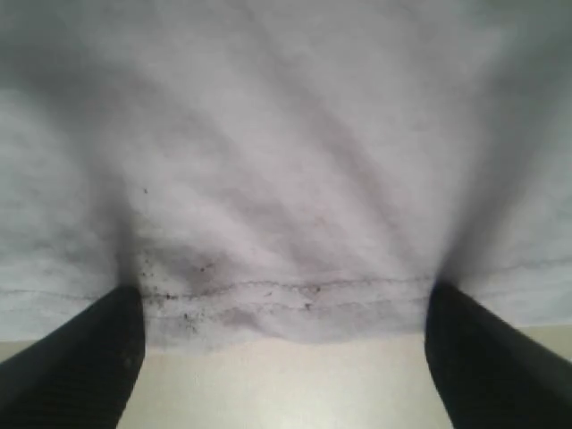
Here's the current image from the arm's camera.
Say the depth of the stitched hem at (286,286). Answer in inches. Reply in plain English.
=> Seen from the camera, the stitched hem at (286,286) lies at a depth of 4.8 in.
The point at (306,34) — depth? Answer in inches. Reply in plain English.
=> Seen from the camera, the point at (306,34) lies at a depth of 3.4 in.
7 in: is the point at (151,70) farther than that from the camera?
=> no
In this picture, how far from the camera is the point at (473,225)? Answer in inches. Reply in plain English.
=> The point at (473,225) appears at a camera distance of 4.3 in.
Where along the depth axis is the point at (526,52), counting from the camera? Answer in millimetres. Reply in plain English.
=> The point at (526,52) is at a depth of 88 mm.
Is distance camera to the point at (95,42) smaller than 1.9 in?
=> no
